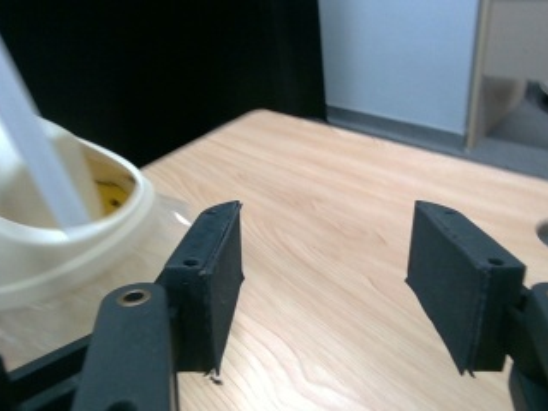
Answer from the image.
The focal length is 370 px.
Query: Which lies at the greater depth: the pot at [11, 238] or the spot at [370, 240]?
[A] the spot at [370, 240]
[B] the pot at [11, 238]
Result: A
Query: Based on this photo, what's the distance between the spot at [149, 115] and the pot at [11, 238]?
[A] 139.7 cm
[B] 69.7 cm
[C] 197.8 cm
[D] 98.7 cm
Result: A
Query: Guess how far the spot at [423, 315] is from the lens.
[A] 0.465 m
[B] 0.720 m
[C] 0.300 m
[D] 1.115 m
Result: C
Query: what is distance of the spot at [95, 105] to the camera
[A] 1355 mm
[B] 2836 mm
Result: A
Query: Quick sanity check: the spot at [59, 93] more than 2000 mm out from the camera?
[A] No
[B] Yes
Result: A
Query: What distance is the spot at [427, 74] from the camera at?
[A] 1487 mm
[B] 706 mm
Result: A
